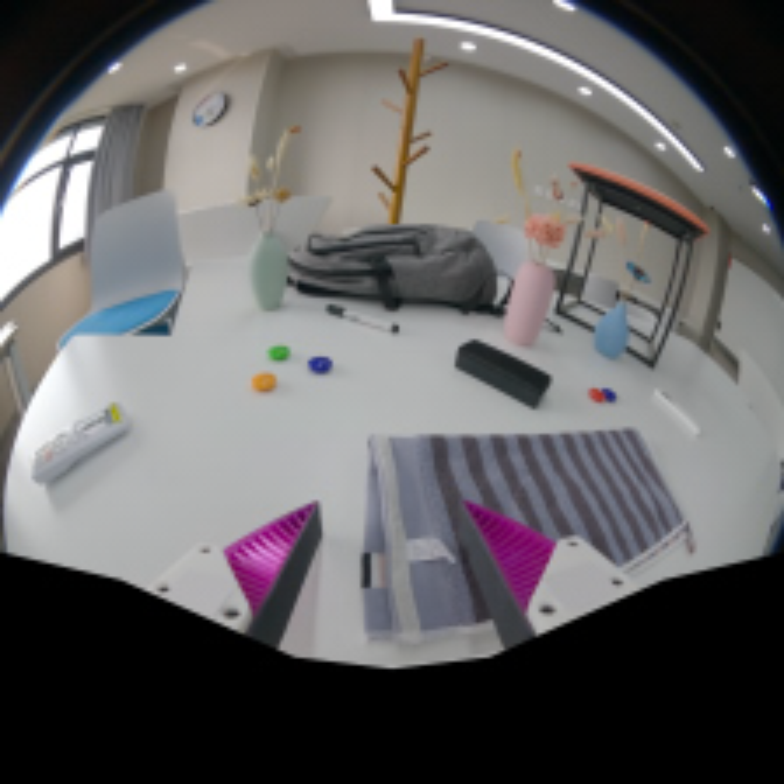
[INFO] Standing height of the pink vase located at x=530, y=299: 136 mm
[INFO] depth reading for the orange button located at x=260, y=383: 319 mm
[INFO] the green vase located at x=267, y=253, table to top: 133 mm
